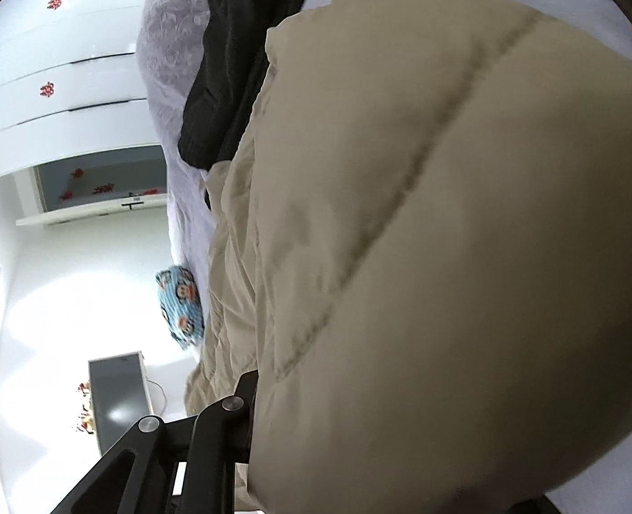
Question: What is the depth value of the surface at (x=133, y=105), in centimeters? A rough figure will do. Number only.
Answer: 151

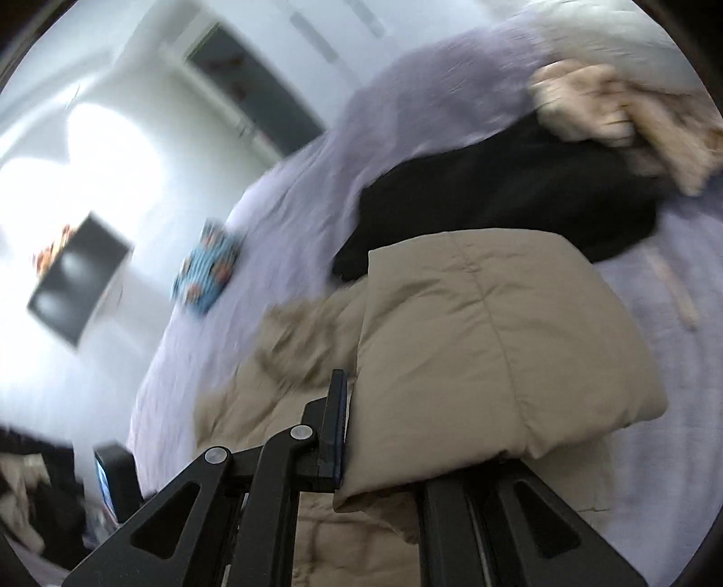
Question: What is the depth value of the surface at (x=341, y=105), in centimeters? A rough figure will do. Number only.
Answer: 162

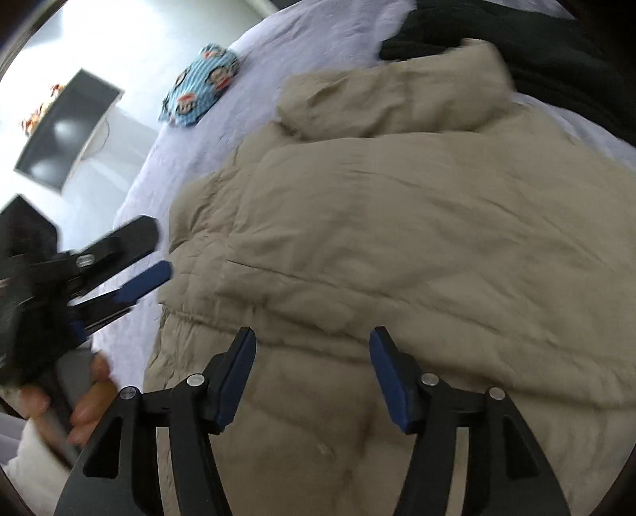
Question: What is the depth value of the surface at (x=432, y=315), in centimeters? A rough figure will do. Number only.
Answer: 11

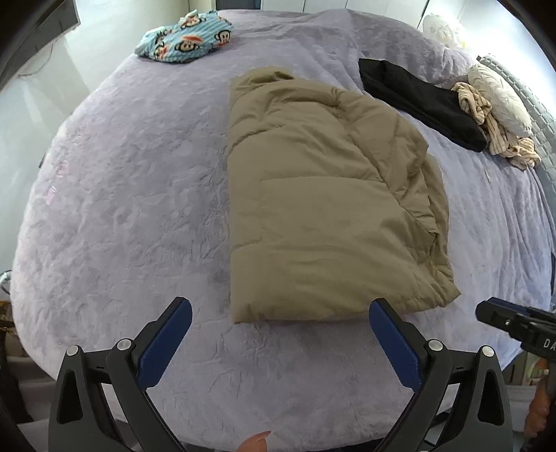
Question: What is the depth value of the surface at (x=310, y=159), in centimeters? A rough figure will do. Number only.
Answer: 20

